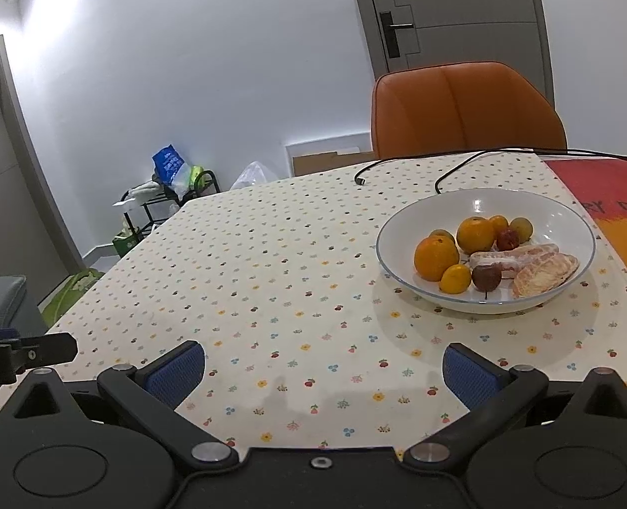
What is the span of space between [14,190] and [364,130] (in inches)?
99.87

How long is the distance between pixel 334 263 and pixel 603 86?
1310 millimetres

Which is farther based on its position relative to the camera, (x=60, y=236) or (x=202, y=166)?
(x=60, y=236)

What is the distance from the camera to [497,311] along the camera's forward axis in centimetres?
25.7

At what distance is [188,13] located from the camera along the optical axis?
1.640 metres

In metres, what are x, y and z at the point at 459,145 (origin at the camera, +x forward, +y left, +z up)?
(0.772, -0.327, 0.247)

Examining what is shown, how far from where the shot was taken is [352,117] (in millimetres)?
1796

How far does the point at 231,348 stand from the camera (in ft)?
1.067

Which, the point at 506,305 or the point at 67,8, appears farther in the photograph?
the point at 67,8

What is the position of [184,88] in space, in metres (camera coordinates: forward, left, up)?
(1.882, 0.732, 0.939)

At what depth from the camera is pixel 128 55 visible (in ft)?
5.965

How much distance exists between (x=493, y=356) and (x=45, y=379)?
0.265 m

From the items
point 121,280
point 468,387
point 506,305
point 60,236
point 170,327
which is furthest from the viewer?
point 60,236

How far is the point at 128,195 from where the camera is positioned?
214.1 centimetres

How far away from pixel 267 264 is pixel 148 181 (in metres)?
2.129

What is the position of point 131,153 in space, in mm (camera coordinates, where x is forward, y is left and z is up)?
(2171, 1187, 661)

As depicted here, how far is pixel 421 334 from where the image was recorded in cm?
28.4

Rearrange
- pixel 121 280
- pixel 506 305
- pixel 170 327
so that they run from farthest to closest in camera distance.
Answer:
pixel 121 280 > pixel 170 327 > pixel 506 305

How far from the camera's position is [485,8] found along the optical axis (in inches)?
52.56

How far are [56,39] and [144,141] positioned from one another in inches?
44.19

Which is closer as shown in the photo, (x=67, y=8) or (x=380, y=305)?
(x=380, y=305)

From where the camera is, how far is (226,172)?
2099 millimetres

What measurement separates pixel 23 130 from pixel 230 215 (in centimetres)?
261.8
